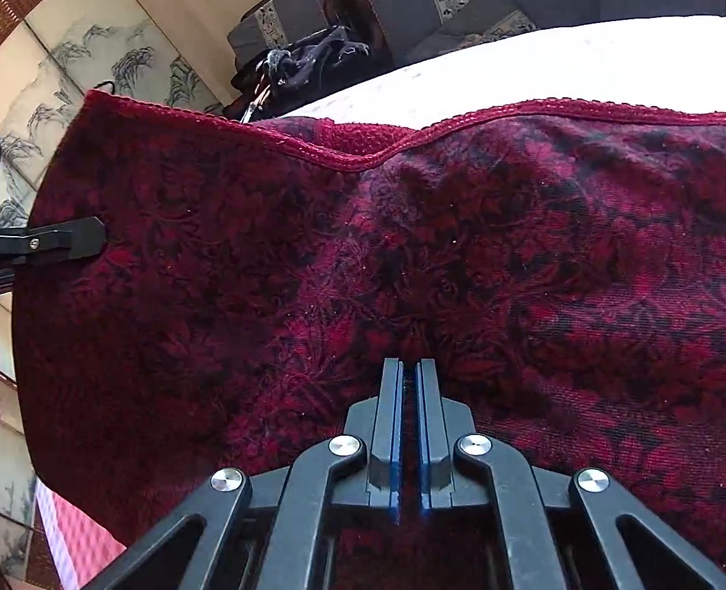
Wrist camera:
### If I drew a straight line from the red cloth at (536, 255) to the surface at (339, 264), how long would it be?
about 7.1 centimetres

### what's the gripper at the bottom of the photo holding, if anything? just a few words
nothing clearly between its jaws

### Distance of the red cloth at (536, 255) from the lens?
about 10.3 centimetres

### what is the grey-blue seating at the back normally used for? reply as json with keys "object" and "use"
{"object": "grey-blue seating", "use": "sitting on"}

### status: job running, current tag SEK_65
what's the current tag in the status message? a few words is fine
SEK_65

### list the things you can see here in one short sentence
there's a dark red floral cloth with a braided trim, a black gripper in front, another gripper tip at the left, a white surface, a dark bundle, grey-blue seating and panels with painted landscapes.

